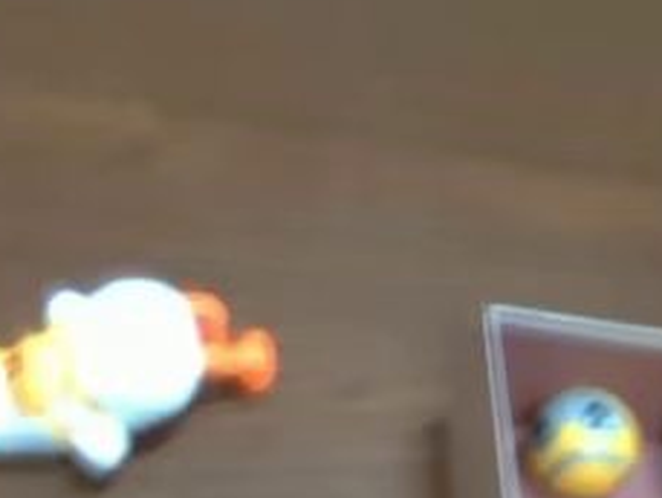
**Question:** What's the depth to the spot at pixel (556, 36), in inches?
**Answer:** Approximately 26.9 in.

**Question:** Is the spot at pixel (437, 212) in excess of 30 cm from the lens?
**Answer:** yes

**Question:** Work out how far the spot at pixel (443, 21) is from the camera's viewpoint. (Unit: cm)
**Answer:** About 67.6 cm.

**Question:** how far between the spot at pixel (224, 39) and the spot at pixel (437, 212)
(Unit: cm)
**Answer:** My estimate is 20.1 cm.

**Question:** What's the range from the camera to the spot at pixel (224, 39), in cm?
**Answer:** Estimated at 69.1 cm.

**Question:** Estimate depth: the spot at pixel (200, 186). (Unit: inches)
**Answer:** The camera is 26.0 in from the spot at pixel (200, 186).

